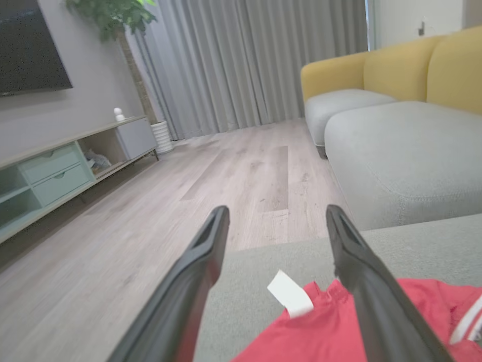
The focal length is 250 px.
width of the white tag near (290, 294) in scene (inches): 1.0
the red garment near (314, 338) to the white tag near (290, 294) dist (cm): 4.8
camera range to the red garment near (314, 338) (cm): 21.8
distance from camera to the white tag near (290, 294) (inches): 10.0
